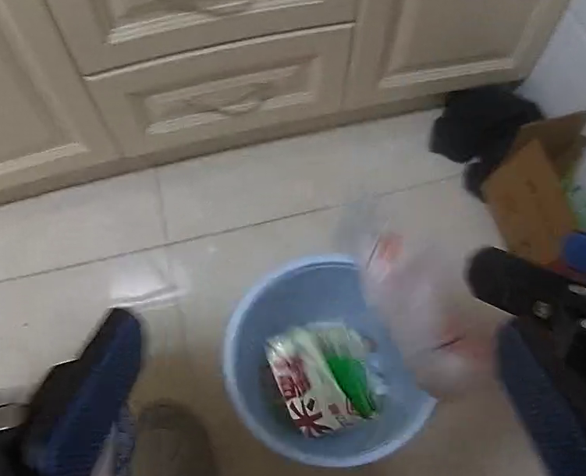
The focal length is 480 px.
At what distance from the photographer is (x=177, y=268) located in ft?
2.88

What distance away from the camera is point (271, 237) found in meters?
0.90

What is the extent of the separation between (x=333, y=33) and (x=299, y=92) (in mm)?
137

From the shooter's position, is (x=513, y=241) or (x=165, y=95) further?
(x=513, y=241)

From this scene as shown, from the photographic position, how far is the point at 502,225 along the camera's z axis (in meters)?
0.91

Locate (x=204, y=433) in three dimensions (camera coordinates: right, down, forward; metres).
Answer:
(-0.148, 0.323, 0.763)

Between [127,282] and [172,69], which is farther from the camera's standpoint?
[127,282]

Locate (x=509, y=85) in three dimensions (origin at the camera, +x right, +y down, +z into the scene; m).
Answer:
(0.457, -0.316, 0.941)

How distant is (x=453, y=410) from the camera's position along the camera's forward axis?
0.78 meters

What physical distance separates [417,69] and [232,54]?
0.33m

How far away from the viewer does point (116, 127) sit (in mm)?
742

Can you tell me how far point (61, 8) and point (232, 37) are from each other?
0.775ft

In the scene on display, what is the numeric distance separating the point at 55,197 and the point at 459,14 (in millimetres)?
823

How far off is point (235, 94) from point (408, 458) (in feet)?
2.14

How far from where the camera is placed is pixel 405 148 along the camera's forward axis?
0.97 meters

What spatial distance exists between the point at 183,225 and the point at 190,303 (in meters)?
0.15

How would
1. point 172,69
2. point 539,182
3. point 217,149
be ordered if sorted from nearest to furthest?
point 172,69 → point 539,182 → point 217,149

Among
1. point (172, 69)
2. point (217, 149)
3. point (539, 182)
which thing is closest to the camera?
point (172, 69)

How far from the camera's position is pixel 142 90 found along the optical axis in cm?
67.8

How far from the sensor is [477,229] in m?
0.92

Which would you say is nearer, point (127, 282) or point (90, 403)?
point (90, 403)

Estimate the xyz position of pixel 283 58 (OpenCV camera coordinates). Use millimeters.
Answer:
(-16, -263, 694)

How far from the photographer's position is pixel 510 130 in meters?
0.91
